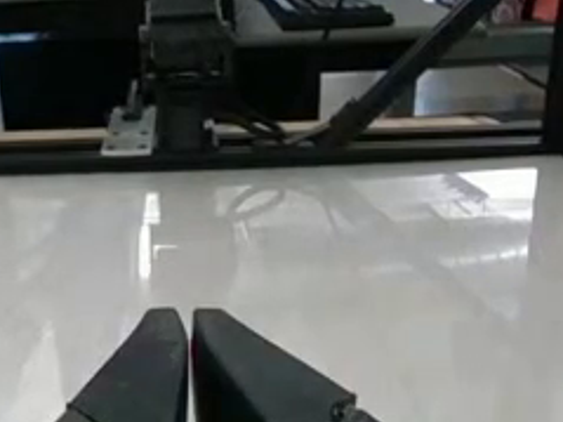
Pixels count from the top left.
Operator: How far are the point at x=93, y=189 and the point at x=29, y=300 from each other (centimeters)?
Robot: about 23.7 centimetres
Operator: How far are the point at x=140, y=180 and the point at x=411, y=20 from each other (centimeters)?
Robot: about 64.2 centimetres
Operator: How far are the point at x=100, y=255 and the point at x=208, y=114 from each other (centimeters)?
Robot: about 24.0 centimetres
Operator: For this image, determine the depth of the point at x=29, y=300. Give it in centimeters.
Robot: about 51.0 centimetres
Operator: If I'm looking through this camera, how far away is the point at x=262, y=277 (centimeters)?
Robot: about 55.9 centimetres
Operator: Does the point at x=411, y=20 lie farther from the camera than the point at x=93, y=189?
Robot: yes
